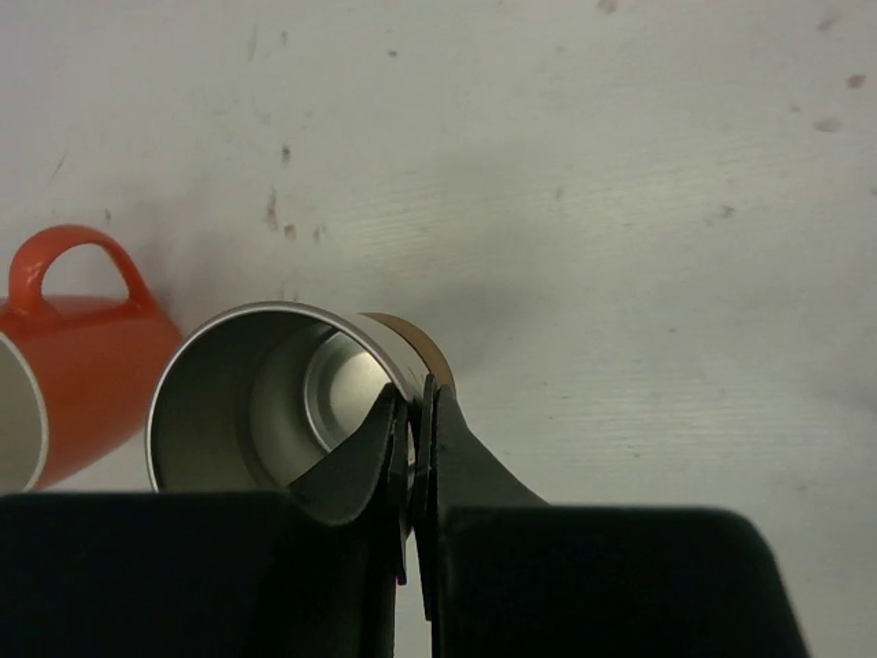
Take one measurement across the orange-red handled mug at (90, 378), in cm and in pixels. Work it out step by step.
Physical size ≈ 9.7 cm
Opposite edges: (90, 228), (90, 462)
Size in pixels = 462 - 228 = 234 px
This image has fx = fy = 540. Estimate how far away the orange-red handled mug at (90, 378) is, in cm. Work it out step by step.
Depth = focal length · physical size / size in pixels = 540 · 9.7 / 234 = 22.4 cm
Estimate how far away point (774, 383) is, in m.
0.24
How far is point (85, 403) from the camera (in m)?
0.21
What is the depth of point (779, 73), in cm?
22.5
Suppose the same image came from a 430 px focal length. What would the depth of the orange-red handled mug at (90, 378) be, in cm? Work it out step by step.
Depth = focal length · physical size / size in pixels = 430 · 9.7 / 234 = 17.8 cm
